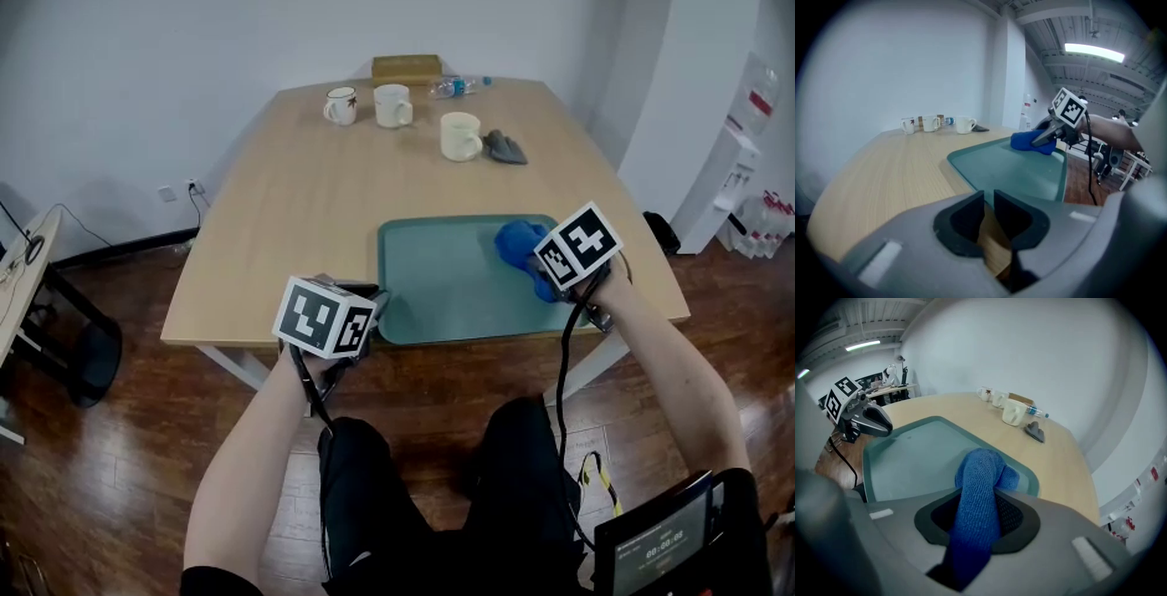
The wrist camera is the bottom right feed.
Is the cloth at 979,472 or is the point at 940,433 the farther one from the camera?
The point at 940,433 is deeper.
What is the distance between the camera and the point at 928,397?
Close to 18.7 inches.
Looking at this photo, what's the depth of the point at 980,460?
Roughly 4.4 inches.
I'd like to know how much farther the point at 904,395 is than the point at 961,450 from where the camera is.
Roughly 55.4 inches.
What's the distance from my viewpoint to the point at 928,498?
The camera is 2.5 inches from the point at 928,498.
